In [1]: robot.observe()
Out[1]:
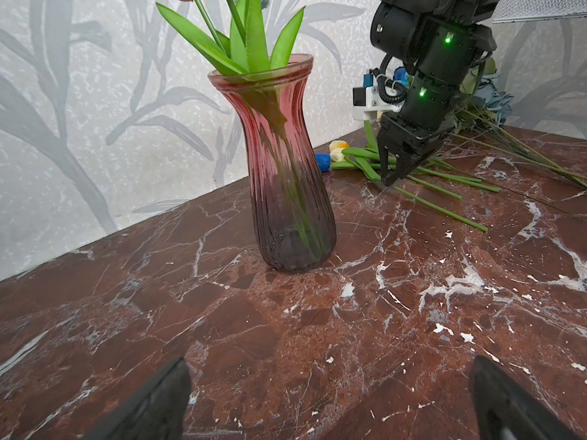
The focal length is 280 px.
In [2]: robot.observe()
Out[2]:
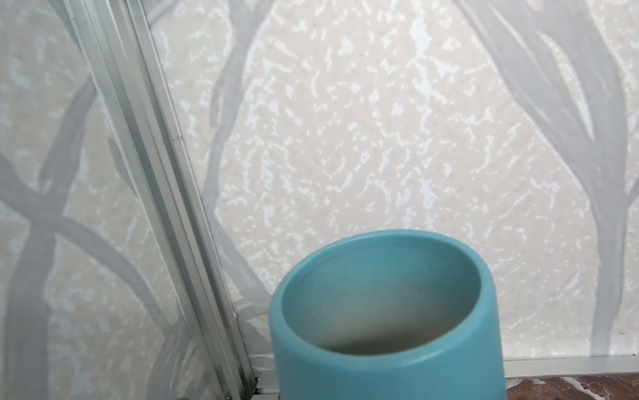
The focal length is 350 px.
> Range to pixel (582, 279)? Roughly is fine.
306 mm
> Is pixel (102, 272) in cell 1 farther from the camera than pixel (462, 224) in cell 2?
yes
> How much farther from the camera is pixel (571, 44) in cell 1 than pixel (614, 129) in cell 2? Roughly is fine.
215 mm
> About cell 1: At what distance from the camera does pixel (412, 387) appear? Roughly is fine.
225 mm
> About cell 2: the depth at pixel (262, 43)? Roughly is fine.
294 mm
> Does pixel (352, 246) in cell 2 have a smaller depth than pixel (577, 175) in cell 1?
yes
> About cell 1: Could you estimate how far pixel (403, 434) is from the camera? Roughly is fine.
203 mm
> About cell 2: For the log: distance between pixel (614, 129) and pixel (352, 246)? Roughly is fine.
272 mm
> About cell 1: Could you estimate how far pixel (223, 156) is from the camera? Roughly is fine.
621 mm
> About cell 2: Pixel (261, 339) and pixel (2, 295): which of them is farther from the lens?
pixel (261, 339)
